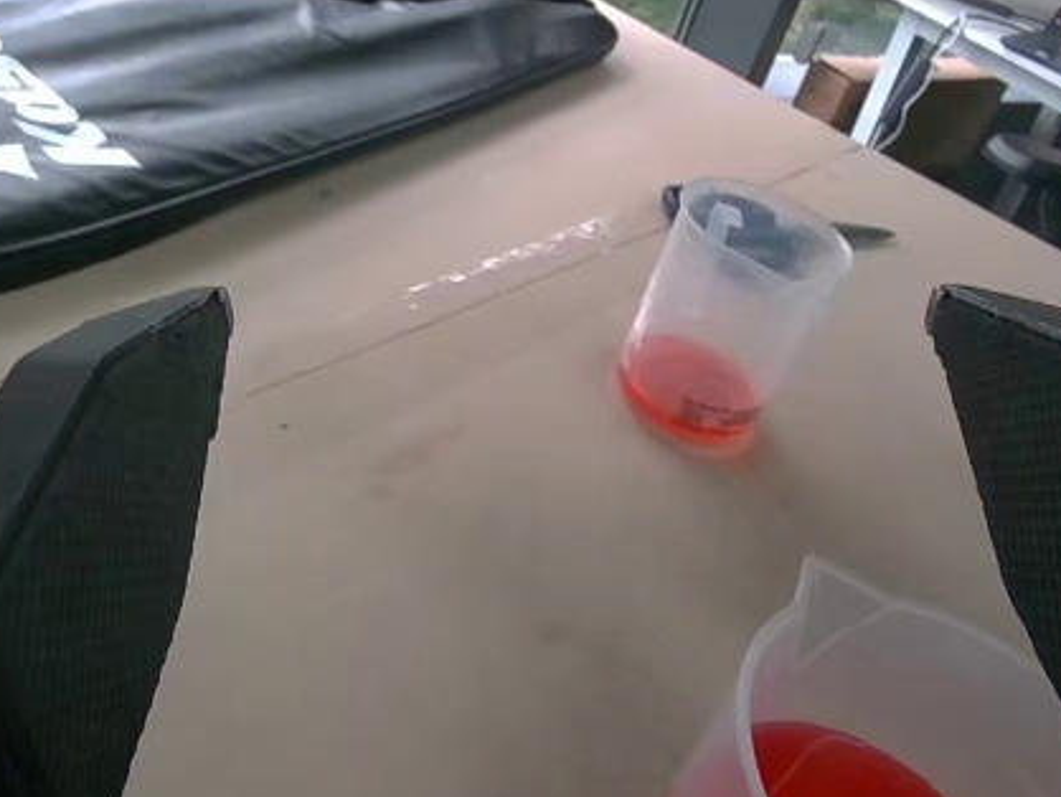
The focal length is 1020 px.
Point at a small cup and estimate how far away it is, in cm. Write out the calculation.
Location: (724, 318)
Opposite edges: (684, 443), (777, 196)
Span in the image = √((777 − 684)² + (443 − 196)²) = 264 px
Real span ≈ 10.7 cm
Distance from the camera = focal length × real span ÷ span in the image = 1020 × 10.7 ÷ 264 = 41.3 cm
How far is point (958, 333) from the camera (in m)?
0.100
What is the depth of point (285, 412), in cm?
34.9
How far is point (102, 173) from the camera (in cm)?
38.9
